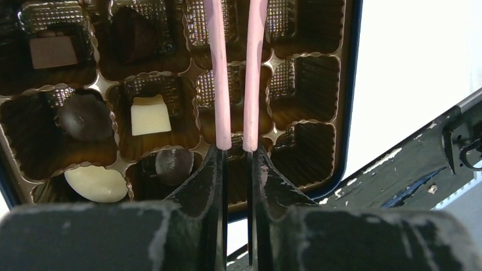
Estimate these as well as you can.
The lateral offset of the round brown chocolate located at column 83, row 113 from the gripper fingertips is 9 cm to the left.
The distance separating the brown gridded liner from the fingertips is 13 cm.
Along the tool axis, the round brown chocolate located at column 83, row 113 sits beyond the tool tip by 2 cm.
